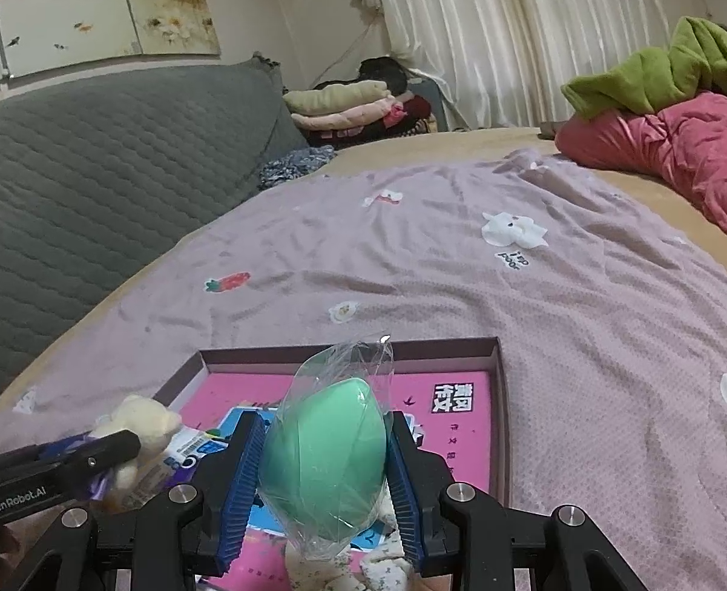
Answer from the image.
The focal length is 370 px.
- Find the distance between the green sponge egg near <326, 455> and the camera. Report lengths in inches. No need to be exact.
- 4 inches
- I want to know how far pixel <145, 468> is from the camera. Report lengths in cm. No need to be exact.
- 19 centimetres
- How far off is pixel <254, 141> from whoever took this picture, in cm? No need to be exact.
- 135 centimetres
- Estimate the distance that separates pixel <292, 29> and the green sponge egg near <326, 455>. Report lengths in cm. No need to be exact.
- 308 centimetres
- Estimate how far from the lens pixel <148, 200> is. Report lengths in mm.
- 846 millimetres
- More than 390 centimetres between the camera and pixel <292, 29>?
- no
